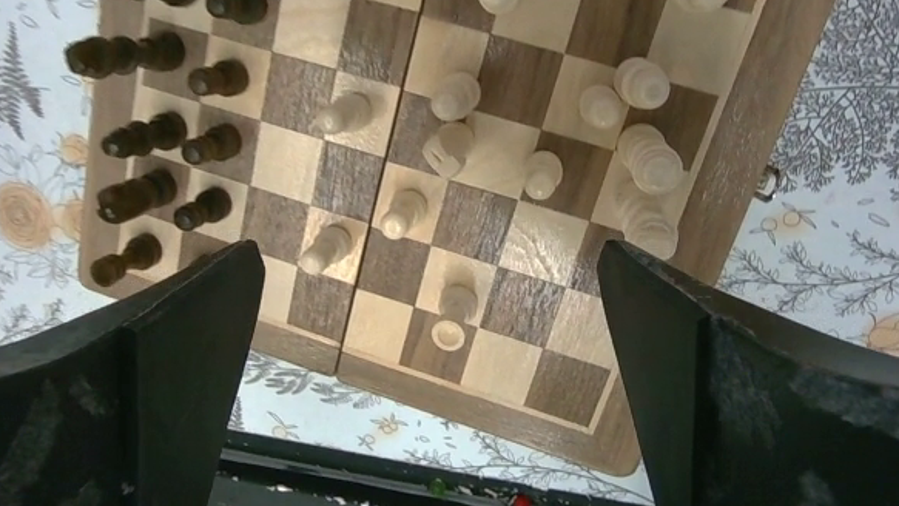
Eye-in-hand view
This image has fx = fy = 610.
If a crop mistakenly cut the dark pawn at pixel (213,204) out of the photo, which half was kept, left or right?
right
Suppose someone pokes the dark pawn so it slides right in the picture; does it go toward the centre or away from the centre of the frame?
toward the centre
